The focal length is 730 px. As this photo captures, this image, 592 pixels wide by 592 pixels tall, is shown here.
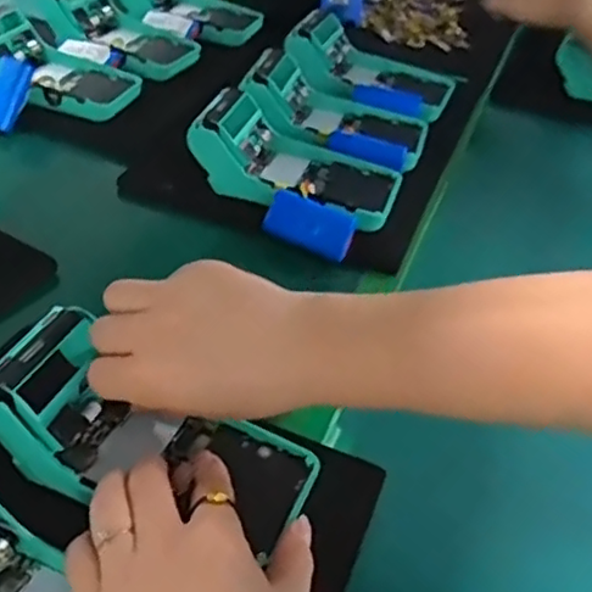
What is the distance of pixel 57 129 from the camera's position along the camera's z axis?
0.665m

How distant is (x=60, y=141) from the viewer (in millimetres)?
658

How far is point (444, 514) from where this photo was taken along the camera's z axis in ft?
1.397

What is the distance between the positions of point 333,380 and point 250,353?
0.040 m

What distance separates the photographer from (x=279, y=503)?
0.373m

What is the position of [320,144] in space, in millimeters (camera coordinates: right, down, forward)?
(22, -135, 641)

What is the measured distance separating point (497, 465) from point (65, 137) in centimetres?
47.1

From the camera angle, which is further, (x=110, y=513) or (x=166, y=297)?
(x=166, y=297)

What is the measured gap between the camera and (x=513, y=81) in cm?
86.7

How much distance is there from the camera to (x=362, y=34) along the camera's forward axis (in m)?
0.888

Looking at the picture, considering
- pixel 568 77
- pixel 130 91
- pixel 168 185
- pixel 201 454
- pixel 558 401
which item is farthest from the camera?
pixel 568 77

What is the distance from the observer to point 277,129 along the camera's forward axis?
2.074 feet

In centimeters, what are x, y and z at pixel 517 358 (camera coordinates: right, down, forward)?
(9.4, 2.6, 31.4)

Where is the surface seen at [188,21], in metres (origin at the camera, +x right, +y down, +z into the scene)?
(-0.122, -0.312, 0.807)

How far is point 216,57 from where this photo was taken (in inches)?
31.02

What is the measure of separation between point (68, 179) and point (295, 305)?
14.11 inches

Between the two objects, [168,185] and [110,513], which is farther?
[168,185]

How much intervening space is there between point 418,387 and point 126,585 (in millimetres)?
149

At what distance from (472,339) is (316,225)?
254 millimetres

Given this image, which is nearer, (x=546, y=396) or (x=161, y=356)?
(x=546, y=396)

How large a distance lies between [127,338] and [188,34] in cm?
53.3

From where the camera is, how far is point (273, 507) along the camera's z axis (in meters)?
0.371

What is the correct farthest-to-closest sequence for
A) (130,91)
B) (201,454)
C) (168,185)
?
(130,91) → (168,185) → (201,454)
